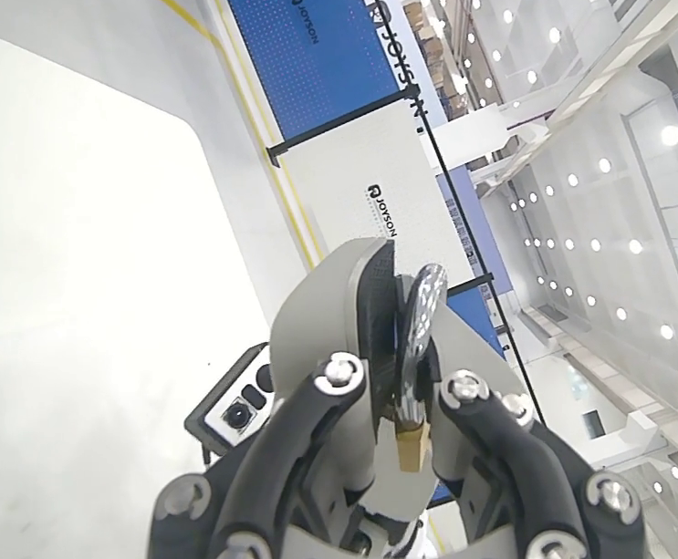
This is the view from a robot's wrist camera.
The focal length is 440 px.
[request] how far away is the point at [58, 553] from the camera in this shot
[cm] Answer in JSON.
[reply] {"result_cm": 28.0}
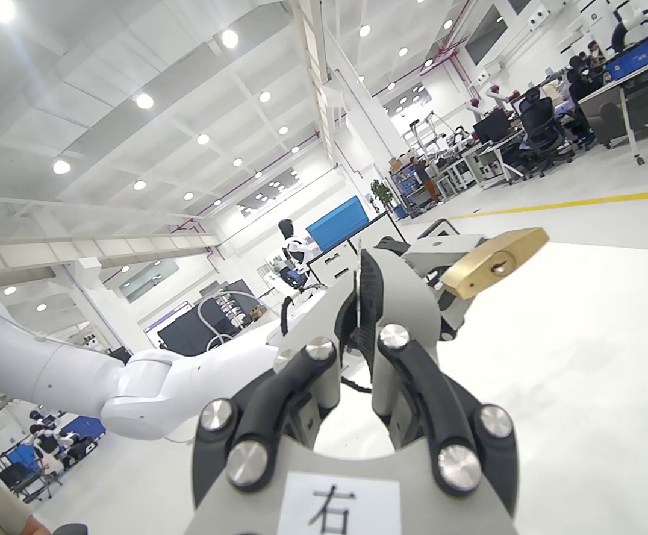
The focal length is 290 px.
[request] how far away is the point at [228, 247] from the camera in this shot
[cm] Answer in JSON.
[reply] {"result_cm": 689.9}
